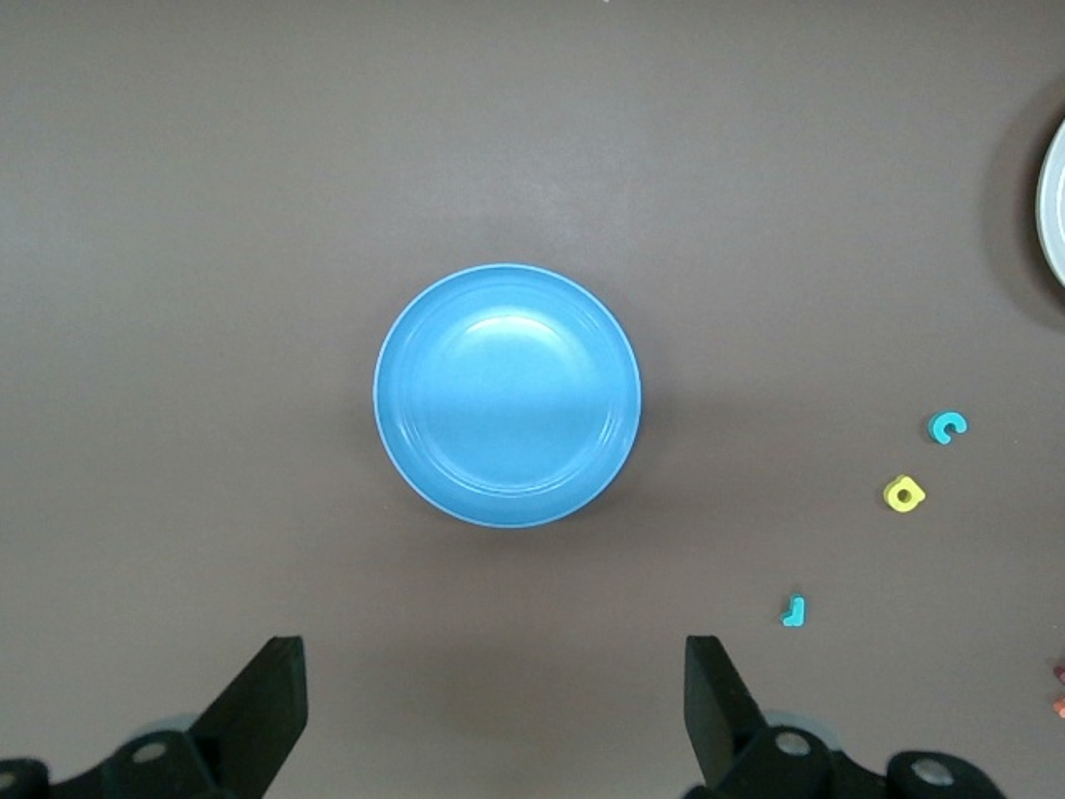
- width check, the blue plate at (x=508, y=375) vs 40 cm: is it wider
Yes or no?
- No
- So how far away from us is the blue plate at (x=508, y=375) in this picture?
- 0.49 m
